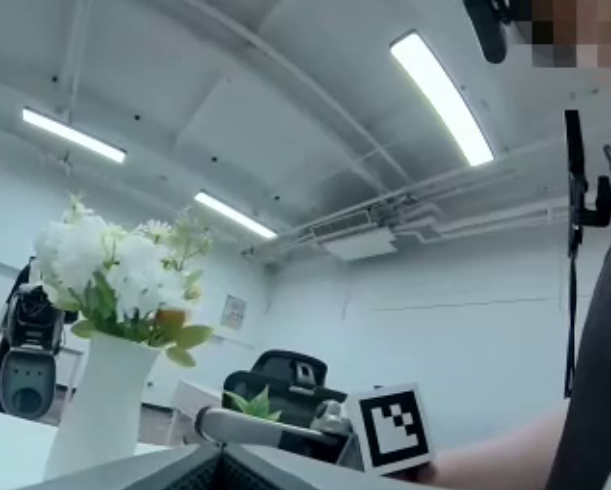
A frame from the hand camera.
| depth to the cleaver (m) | No cleaver in this image |
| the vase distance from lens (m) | 0.21 |
